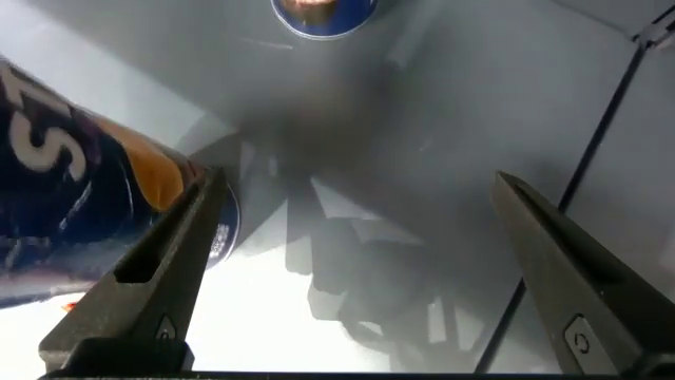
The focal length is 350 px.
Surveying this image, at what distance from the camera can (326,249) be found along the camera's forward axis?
0.206 meters

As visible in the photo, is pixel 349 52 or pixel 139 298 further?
pixel 349 52

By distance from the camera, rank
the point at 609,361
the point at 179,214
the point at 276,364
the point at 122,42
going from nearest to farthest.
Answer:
the point at 609,361 → the point at 179,214 → the point at 276,364 → the point at 122,42

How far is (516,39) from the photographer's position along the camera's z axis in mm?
225

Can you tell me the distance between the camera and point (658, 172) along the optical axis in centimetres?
20.8

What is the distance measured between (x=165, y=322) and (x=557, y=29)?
26.8 cm

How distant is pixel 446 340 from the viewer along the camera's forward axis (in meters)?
0.192

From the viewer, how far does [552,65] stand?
221 millimetres

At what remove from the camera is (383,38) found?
23.2 cm

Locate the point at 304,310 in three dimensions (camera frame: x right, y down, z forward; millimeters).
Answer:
(-18, 70, 198)

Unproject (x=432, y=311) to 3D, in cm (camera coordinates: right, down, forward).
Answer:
(5.5, 7.0, 19.6)

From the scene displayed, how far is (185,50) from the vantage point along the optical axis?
9.55 inches

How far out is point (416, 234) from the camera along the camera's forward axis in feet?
0.676

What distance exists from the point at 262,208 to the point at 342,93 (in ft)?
0.297

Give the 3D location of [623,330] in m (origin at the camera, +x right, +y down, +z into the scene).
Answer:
(0.055, 0.027, 0.065)

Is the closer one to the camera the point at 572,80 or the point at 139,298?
the point at 139,298

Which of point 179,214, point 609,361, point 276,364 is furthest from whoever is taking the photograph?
point 276,364

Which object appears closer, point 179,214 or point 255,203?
point 179,214

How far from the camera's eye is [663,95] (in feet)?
0.696

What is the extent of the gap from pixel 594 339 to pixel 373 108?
175 millimetres

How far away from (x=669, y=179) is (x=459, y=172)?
0.411 feet

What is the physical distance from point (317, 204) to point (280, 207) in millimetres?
23

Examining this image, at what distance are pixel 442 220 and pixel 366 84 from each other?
9.9 cm
